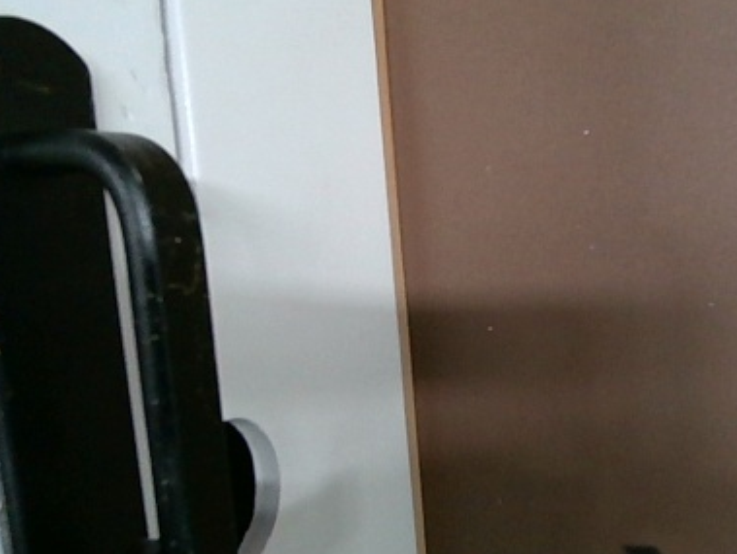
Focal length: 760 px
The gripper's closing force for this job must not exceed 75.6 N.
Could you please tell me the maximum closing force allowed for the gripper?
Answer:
75.6 N
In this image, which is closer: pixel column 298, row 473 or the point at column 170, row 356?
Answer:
point at column 170, row 356
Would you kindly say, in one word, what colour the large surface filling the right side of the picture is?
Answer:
Brown
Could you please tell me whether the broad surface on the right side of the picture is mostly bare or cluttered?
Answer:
It is mostly bare.
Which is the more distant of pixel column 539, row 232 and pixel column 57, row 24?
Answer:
pixel column 539, row 232
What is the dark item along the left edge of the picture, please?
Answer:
A black, curved, loop-shaped bar
